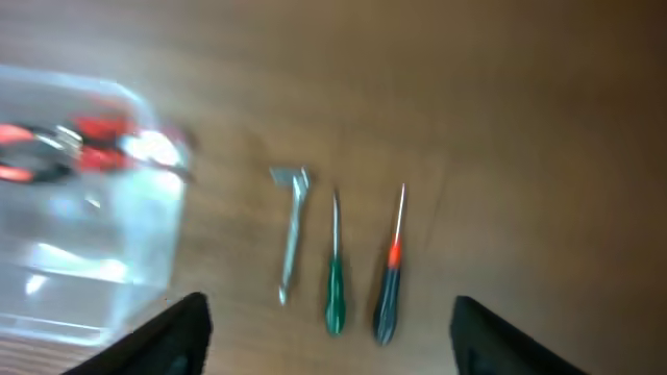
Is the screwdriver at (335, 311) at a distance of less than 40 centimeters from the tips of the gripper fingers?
yes
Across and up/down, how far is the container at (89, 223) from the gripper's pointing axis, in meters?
0.240 meters to the left / 0.100 meters down
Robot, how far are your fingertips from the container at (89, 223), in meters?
approx. 0.336 meters
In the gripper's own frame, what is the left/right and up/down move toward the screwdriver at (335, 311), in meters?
0.003 meters to the right / 0.164 meters down
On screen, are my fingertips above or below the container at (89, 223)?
below
